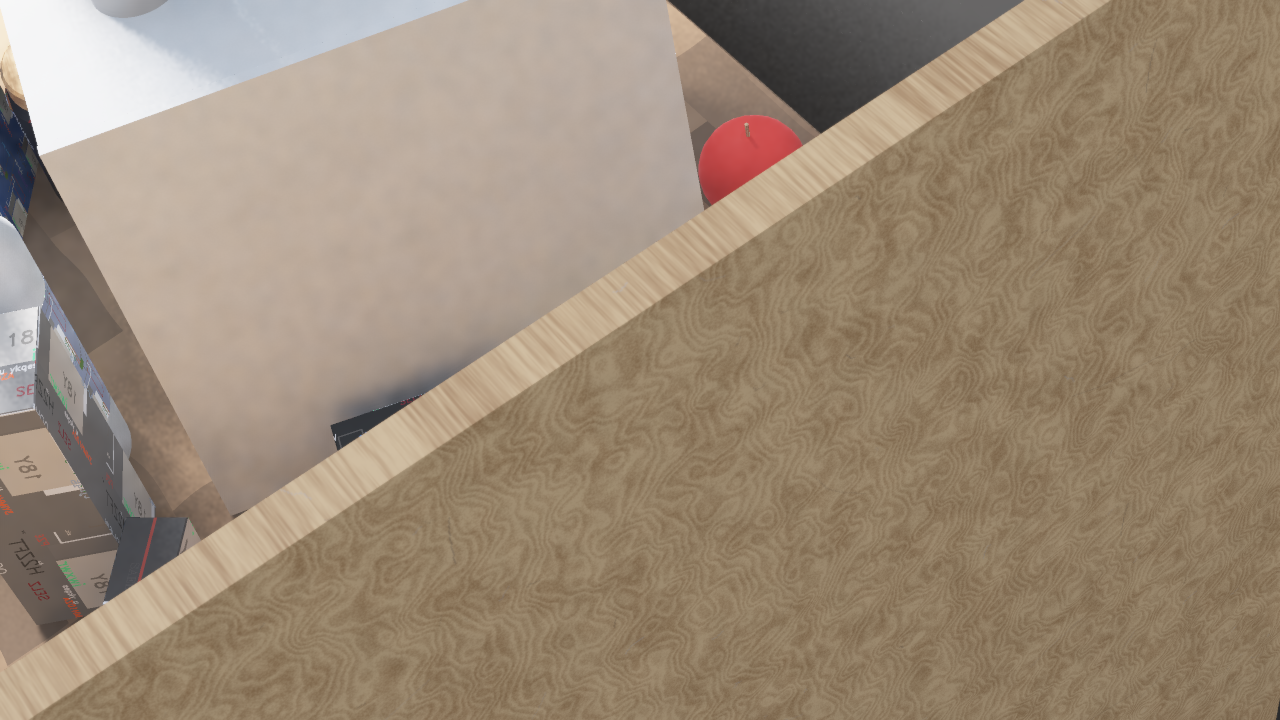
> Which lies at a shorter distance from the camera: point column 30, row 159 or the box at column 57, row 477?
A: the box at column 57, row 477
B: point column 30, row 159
A
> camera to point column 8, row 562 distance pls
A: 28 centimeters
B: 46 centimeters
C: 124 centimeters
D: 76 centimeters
C
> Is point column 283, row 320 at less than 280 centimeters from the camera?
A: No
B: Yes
B
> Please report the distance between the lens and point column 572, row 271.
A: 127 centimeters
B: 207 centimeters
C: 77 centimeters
A
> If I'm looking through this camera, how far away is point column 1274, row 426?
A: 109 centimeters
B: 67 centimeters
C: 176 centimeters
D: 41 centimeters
A
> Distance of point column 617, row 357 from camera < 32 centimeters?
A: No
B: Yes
A
